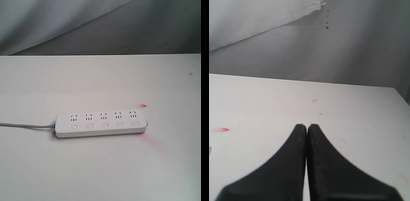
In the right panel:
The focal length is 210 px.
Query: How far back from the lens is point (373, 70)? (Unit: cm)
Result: 94.7 centimeters.
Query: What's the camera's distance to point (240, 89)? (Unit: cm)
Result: 61.0 centimeters.
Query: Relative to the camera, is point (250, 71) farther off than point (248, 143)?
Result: Yep.
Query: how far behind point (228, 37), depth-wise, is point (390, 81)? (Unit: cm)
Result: 19.2 centimeters.
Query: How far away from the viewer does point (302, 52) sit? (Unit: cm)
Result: 87.8 centimeters.
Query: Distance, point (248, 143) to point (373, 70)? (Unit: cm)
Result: 71.3 centimeters.
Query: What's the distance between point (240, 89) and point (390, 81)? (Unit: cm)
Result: 68.9 centimeters.
